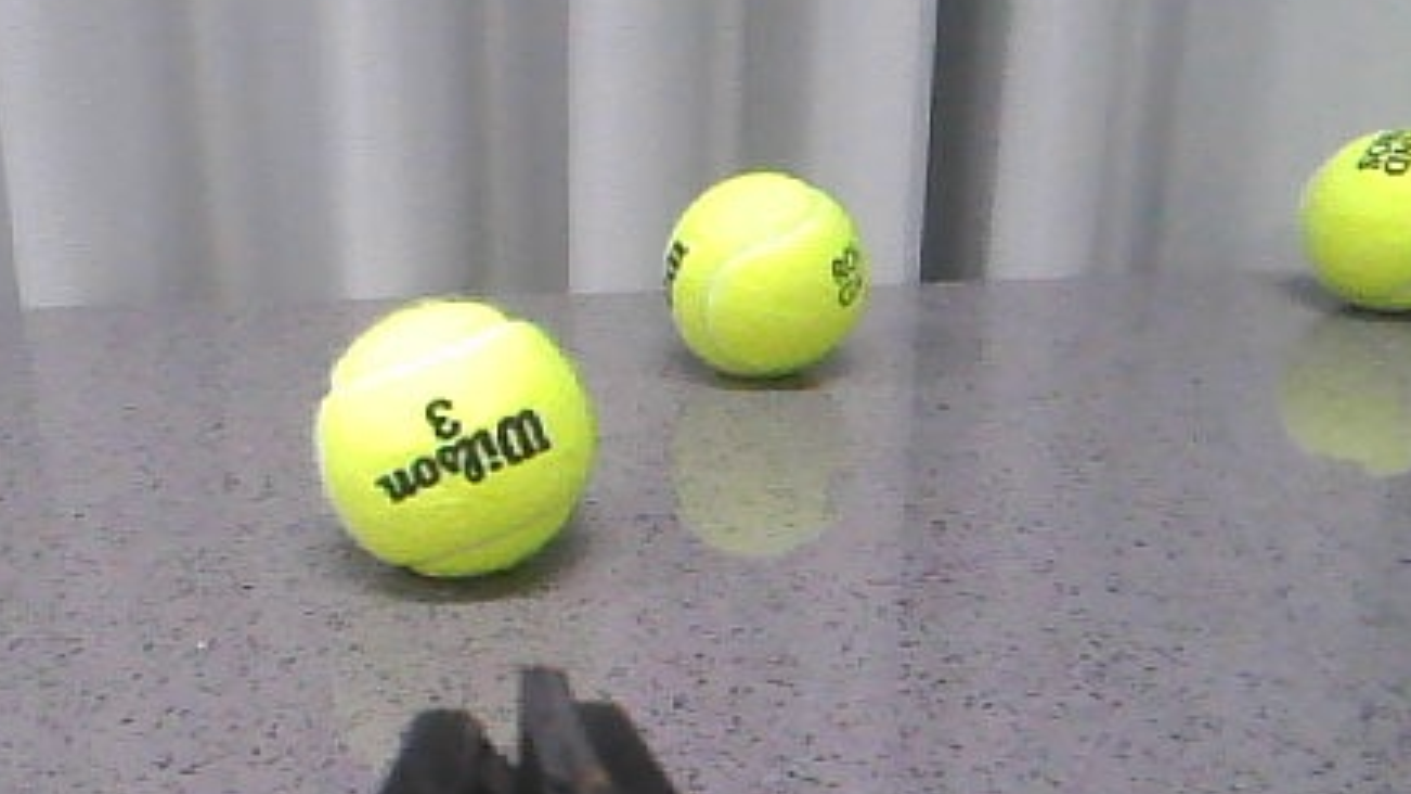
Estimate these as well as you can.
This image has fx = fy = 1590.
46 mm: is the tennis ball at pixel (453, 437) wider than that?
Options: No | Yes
Yes
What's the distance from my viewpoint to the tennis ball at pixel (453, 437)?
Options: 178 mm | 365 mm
365 mm
